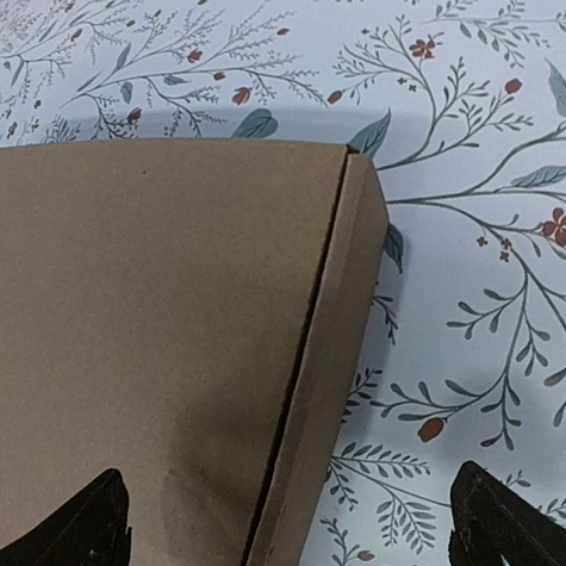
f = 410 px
### vertical gripper-frame offset to the cardboard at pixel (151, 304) (cm)? Just the number. Count up as positive.
+3.0

### vertical gripper-frame offset to the sheet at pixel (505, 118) (cm)? Just the number. Positive means up.
+9.0

### Which way is the cardboard, left or right of the gripper jaws?
left

### left or right of the gripper, the sheet?
right

